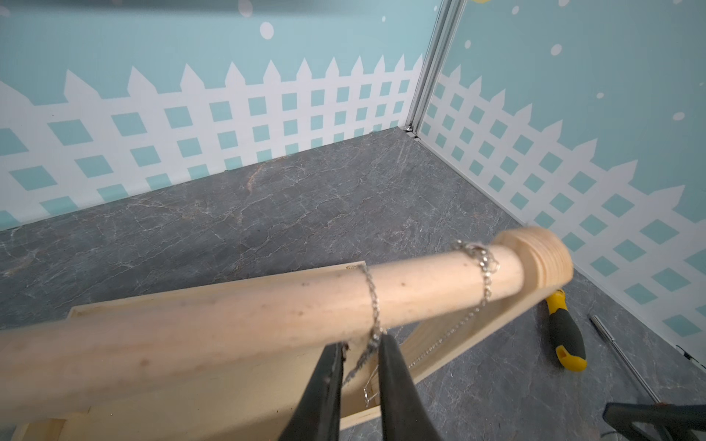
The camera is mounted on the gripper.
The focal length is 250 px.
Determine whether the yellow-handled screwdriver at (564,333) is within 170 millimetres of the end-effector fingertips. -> No.
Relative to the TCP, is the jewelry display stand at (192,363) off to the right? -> No.
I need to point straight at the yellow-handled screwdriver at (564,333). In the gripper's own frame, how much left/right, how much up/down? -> 272 millimetres right and 187 millimetres down.
